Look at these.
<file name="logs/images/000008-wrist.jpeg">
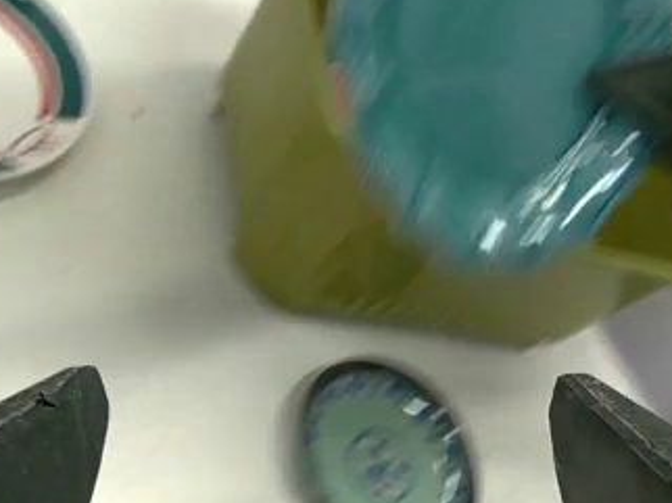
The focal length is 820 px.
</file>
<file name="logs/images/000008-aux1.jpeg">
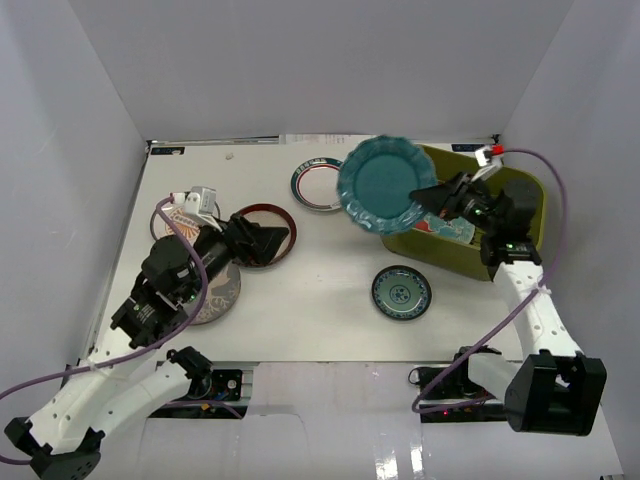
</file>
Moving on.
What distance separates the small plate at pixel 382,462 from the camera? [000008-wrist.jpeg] roughly 22.0 inches
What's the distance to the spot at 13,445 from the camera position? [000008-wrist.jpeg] roughly 4.4 inches
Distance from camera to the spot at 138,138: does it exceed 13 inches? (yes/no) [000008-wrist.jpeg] yes
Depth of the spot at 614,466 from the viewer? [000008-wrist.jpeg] roughly 4.4 inches
